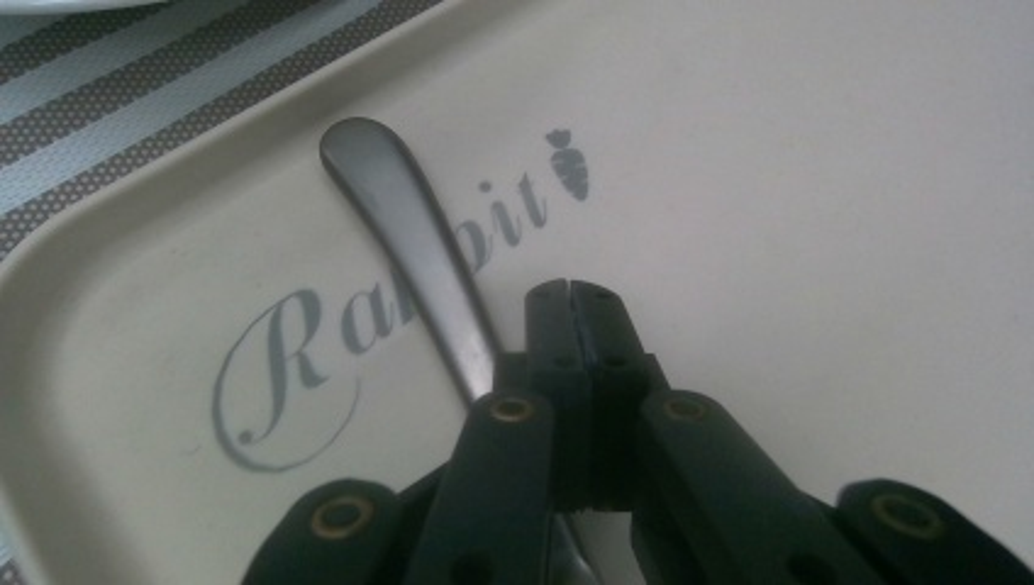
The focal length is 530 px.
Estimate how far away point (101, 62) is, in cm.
13.1
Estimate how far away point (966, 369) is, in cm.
11.9
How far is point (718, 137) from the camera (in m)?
0.134
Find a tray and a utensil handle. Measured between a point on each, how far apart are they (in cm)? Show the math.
Tray: pixel (110, 330), depth ≈ 10.6 cm
Utensil handle: pixel (408, 240), depth ≈ 11.4 cm
Offset in the image plane ≈ 6.2 cm
Depth offset = 11.4 - 10.6 = 0.8 cm
Distance = √(offset in the image plane² + depth offset²) = √(6.2² + 0.8²) = 6.3 cm
